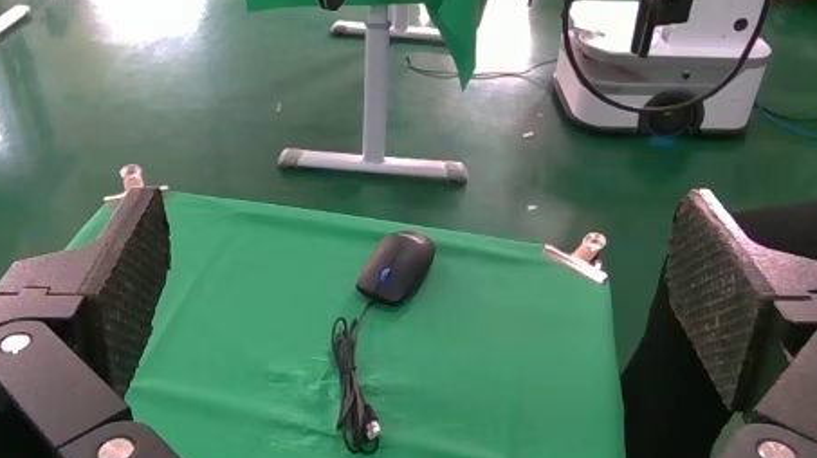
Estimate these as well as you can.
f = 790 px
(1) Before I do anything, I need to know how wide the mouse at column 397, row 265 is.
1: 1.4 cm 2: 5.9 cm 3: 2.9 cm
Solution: 2
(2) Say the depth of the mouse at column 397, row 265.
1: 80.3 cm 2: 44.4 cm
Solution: 1
